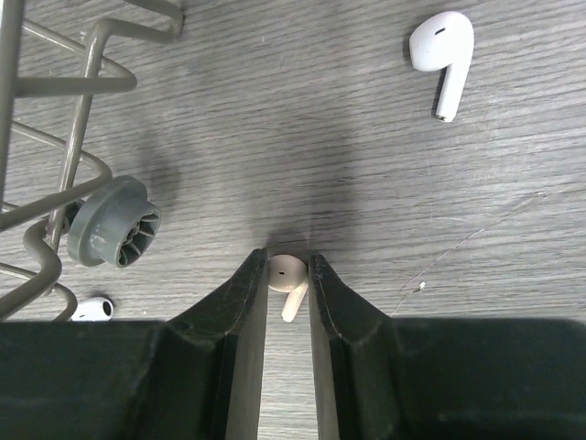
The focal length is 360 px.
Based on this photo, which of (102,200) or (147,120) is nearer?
(102,200)

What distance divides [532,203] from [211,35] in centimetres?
12.7

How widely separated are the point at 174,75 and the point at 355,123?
6.9cm

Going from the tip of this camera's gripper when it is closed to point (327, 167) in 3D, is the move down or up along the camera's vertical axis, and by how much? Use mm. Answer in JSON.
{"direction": "up", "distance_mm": 37}

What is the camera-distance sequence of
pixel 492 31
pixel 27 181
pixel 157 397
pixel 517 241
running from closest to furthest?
pixel 157 397 < pixel 492 31 < pixel 517 241 < pixel 27 181

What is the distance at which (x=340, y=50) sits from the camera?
118mm

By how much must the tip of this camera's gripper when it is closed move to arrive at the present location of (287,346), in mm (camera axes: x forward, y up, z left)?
(22, -43, 1)

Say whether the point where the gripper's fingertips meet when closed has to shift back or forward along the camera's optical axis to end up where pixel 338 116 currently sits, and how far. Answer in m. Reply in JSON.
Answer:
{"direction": "back", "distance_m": 0.023}

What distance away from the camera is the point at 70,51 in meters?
0.136

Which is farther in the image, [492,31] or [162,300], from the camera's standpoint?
[162,300]

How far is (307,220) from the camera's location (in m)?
0.144

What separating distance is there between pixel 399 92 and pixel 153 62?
0.090 meters

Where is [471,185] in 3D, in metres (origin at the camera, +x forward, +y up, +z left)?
(0.126, 0.012, -0.063)

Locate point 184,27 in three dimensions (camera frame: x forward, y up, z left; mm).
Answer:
(125, 68, 39)

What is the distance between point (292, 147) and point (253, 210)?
3.1 cm

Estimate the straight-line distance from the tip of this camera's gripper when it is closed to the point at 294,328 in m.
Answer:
0.037

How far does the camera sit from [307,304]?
16.0 cm

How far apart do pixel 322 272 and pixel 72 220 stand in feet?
0.284

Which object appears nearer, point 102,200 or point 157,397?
point 157,397

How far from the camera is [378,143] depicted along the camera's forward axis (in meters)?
0.127

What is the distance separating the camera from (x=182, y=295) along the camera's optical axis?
0.564ft

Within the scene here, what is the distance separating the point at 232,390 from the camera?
0.205ft

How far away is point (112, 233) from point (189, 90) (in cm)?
5.9

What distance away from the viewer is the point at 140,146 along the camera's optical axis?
0.146 metres

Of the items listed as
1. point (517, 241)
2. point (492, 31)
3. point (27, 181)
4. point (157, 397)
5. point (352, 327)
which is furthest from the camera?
point (27, 181)

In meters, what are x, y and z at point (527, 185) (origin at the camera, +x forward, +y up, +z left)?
(0.123, 0.012, -0.081)

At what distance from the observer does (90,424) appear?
0.093ft
